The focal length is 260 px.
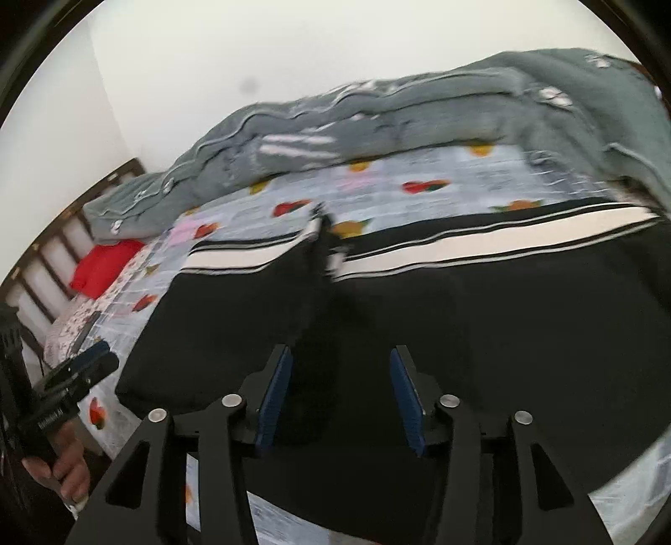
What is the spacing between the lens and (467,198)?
12.30 inches

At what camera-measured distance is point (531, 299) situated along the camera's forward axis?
0.156 metres

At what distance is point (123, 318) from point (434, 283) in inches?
20.82

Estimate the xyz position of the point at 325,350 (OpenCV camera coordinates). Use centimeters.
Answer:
(-1.1, 4.7, 18.4)

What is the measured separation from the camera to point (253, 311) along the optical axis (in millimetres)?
227

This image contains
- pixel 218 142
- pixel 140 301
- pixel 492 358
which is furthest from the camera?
pixel 218 142

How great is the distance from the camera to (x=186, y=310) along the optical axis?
0.256 m

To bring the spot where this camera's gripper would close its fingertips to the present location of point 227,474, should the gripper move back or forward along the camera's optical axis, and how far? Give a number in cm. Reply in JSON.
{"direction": "back", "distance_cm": 8.4}

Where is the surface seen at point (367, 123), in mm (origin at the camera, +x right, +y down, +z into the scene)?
(50, -296, 409)

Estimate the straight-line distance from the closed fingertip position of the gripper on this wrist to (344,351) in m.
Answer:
0.052

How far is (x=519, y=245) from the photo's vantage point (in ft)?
0.635

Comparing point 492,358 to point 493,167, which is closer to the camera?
point 492,358

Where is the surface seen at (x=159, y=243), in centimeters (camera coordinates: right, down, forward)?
(-50.7, -11.6, 59.5)

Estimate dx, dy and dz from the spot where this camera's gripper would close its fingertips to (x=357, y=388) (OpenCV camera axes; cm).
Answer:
(1.0, 3.1, 3.0)

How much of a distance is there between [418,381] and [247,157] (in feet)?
1.933

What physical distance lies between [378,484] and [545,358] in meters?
0.131

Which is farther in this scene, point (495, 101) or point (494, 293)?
point (495, 101)

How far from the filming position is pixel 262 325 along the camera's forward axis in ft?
0.703

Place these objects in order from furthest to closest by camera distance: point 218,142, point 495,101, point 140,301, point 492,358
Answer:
point 218,142
point 140,301
point 495,101
point 492,358

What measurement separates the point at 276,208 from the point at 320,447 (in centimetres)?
42.9

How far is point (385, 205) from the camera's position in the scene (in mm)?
359

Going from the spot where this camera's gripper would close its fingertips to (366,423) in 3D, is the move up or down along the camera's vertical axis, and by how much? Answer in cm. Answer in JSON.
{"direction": "down", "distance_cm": 4.8}

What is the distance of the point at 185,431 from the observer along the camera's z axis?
6.1 cm

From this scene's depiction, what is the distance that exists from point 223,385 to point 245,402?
129mm

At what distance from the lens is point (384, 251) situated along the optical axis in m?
0.254

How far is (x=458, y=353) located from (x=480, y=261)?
0.297 feet

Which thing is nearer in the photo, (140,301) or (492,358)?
(492,358)
